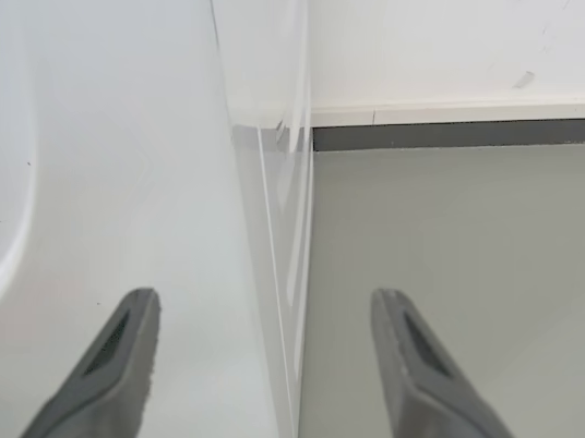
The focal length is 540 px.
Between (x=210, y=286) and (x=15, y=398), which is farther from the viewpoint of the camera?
(x=15, y=398)

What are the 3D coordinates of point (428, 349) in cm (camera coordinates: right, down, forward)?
(2.4, 2.3, 9.6)

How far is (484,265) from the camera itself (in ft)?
2.237

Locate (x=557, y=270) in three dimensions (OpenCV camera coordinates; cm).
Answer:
(31.7, 6.3, 66.5)

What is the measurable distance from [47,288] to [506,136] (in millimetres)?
760

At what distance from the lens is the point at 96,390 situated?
8.0cm

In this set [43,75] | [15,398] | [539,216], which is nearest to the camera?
[43,75]

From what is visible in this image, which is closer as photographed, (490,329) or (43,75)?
(43,75)

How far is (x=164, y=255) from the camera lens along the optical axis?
0.244 metres

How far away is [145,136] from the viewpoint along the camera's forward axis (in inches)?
8.00

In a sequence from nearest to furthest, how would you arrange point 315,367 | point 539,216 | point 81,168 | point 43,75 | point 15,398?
point 43,75 < point 81,168 < point 15,398 < point 315,367 < point 539,216

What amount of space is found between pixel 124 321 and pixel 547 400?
1.792 feet

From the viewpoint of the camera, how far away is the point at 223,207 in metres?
0.224

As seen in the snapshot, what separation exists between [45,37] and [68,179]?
0.193 ft

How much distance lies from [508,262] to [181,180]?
1.852 feet

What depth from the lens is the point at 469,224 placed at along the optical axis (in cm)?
73.9

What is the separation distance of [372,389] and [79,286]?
1.243 ft

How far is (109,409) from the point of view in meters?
0.079

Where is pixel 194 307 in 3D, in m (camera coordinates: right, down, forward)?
(-0.050, 0.045, 0.268)

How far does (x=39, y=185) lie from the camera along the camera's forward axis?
0.220 meters

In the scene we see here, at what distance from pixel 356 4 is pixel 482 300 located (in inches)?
16.63

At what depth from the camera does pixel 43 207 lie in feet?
0.749
